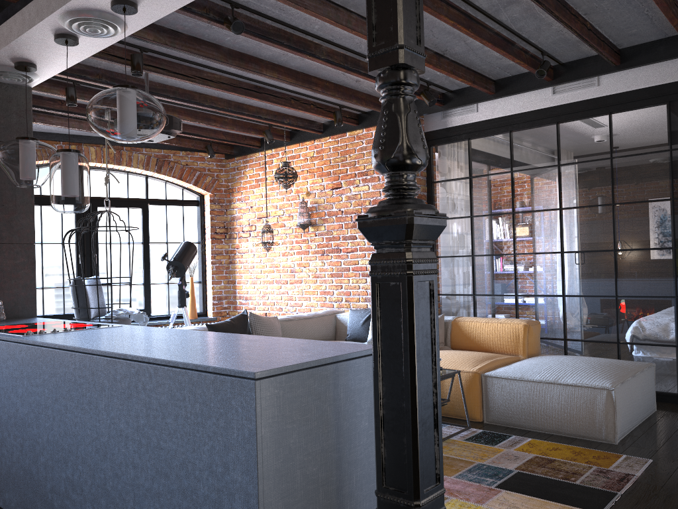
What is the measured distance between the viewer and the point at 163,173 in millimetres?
7256

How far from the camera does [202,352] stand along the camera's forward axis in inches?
79.7

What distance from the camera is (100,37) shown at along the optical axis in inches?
124

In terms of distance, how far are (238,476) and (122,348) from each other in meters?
0.82

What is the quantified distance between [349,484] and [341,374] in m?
0.36

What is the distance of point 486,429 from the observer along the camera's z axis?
3960mm

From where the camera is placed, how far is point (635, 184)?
184 inches

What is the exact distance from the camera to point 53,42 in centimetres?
326

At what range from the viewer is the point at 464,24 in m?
3.72

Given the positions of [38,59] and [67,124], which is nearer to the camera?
[38,59]

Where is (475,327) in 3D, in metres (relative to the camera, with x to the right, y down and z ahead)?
(1.15, 0.59, 4.98)

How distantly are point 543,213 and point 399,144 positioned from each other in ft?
12.7

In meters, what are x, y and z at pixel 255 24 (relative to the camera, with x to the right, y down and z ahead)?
(-0.53, -1.49, 3.76)

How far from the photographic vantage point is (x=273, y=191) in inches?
281

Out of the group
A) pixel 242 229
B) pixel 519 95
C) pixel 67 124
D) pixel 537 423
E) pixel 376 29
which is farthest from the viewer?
pixel 242 229

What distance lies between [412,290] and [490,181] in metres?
4.13

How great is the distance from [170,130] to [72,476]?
2.84 meters

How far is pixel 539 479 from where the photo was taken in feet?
9.83

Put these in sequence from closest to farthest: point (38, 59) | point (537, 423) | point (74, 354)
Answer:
point (74, 354) → point (38, 59) → point (537, 423)

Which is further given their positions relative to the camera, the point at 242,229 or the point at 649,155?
the point at 242,229

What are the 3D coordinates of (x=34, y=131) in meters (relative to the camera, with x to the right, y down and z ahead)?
(-3.38, -1.41, 6.52)

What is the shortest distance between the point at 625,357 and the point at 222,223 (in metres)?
4.99

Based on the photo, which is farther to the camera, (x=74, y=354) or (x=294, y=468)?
(x=74, y=354)
